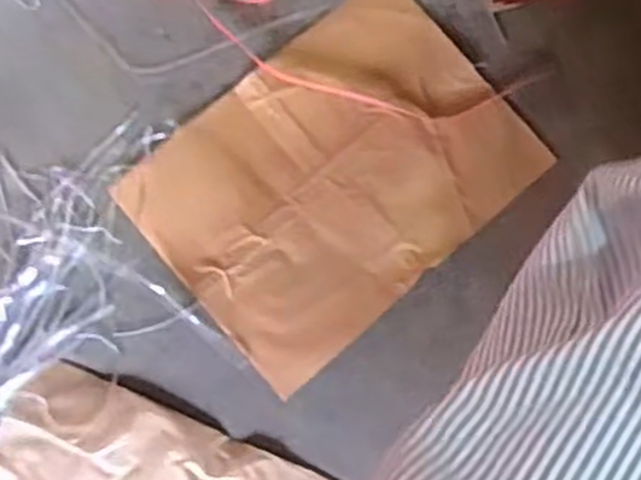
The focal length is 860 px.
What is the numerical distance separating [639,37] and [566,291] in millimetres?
647

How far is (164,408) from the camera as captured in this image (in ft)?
2.742

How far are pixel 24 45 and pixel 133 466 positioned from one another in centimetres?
43.3

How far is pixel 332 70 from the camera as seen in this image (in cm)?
88.3

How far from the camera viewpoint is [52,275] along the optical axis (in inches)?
33.97

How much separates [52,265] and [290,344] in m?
0.239

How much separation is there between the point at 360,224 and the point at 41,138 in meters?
0.326

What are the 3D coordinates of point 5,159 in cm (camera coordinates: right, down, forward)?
(-30.3, -7.9, 89.2)

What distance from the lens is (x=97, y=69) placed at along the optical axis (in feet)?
2.985

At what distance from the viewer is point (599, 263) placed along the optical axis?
0.979 feet

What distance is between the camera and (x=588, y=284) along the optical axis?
302 millimetres

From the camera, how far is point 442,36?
87.8 centimetres

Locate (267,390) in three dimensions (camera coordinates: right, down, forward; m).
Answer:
(-0.046, 0.144, 0.837)

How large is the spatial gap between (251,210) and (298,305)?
0.105 meters

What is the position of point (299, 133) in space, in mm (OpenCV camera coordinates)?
(-16, -108, 874)

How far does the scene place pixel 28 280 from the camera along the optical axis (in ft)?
2.828

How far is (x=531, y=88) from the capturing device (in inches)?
33.90
